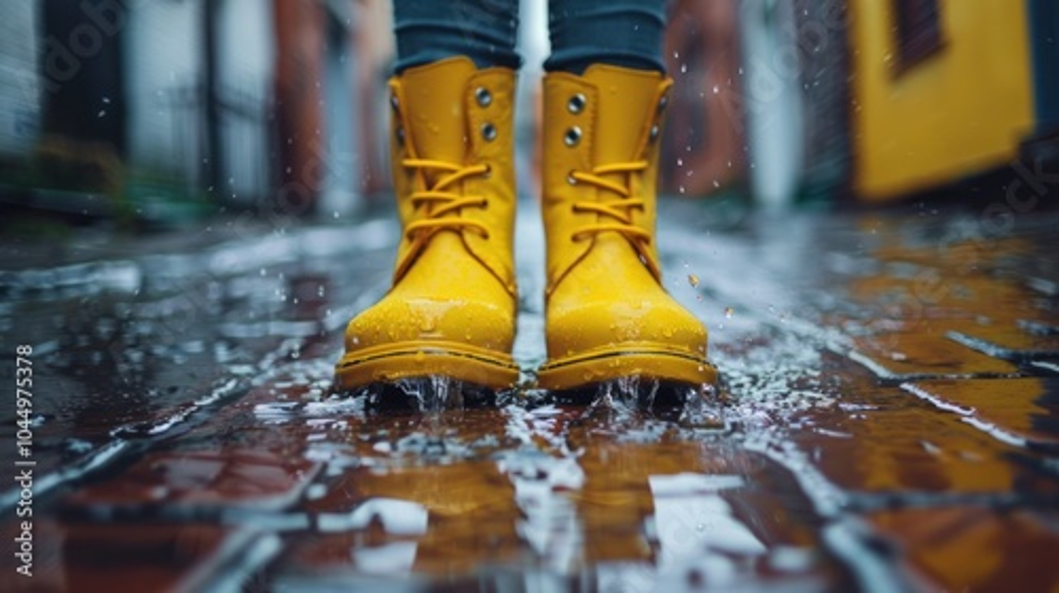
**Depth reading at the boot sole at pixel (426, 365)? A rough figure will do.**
Around 90 centimeters.

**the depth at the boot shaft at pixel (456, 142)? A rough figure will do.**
It's 101 centimeters away.

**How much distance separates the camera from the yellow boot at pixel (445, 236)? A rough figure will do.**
Around 100 centimeters.

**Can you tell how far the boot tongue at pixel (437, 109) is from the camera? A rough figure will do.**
I'd say 100 centimeters.

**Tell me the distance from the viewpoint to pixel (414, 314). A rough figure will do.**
Pixel (414, 314) sits about 93 centimeters away.

